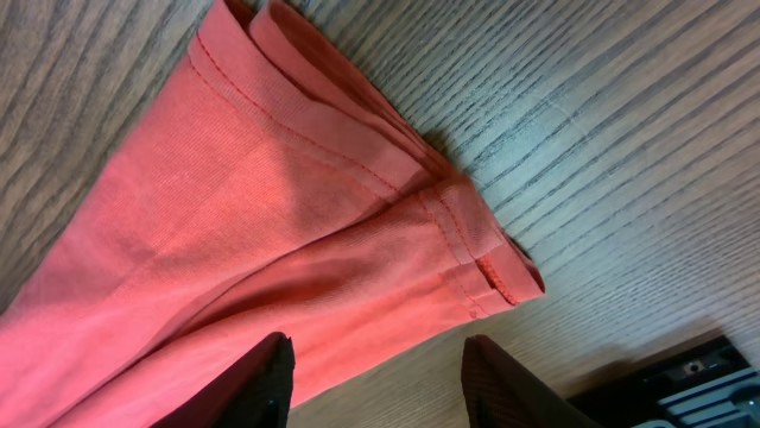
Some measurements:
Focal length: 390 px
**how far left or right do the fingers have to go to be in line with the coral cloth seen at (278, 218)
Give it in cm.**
Measured sideways from the fingers, the position of the coral cloth is 3.8 cm left.

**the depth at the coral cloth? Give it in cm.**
Along the camera's viewing axis, the coral cloth is 14.9 cm out.

